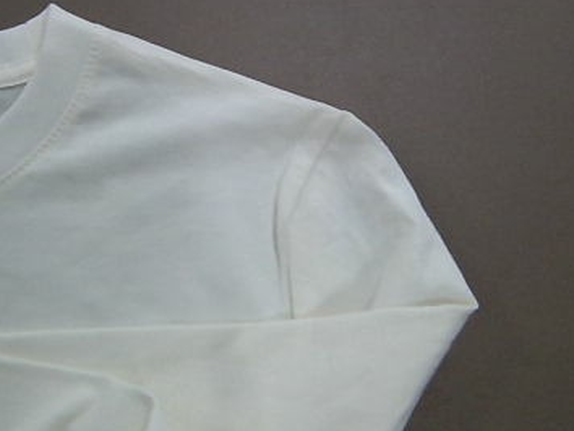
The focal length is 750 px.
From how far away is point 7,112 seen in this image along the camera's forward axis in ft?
1.001

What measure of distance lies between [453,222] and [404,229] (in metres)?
0.024

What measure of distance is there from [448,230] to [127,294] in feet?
0.452

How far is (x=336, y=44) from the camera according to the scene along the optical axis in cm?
33.9

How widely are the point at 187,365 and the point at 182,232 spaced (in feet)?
0.174

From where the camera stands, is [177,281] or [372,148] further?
[372,148]

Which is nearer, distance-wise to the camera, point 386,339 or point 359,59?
point 386,339

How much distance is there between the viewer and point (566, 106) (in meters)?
0.351

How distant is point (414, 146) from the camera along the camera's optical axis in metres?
0.335

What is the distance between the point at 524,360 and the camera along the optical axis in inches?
12.65

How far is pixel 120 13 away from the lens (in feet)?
1.065

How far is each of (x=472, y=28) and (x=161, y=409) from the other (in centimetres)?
21.8

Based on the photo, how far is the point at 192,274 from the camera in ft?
1.000

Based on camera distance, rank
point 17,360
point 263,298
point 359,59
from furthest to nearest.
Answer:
1. point 359,59
2. point 263,298
3. point 17,360

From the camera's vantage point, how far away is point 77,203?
0.993 ft

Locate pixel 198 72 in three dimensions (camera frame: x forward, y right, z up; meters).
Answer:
(0.323, -0.039, 0.063)

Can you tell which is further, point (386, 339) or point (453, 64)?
point (453, 64)

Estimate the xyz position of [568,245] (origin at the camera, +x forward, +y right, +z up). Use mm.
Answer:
(336, 119, -12)

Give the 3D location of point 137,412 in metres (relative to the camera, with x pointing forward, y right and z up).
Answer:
(0.289, -0.058, -0.075)

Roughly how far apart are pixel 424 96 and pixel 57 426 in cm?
20.7

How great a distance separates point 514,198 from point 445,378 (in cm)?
8.4

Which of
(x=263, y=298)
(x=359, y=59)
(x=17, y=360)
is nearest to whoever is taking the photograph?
(x=17, y=360)

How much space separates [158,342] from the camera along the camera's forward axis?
0.296 meters
